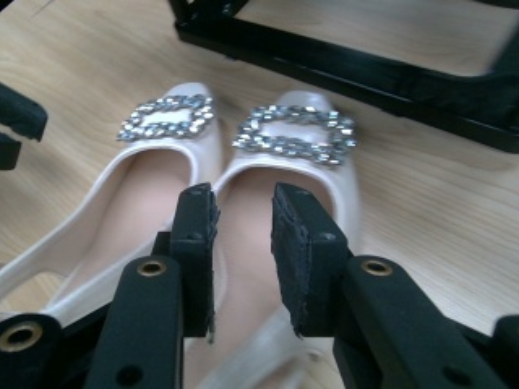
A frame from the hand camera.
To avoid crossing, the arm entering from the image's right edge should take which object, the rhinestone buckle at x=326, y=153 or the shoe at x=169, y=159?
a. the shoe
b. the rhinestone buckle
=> b. the rhinestone buckle
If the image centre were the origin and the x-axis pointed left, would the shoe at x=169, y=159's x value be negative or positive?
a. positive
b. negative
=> a. positive
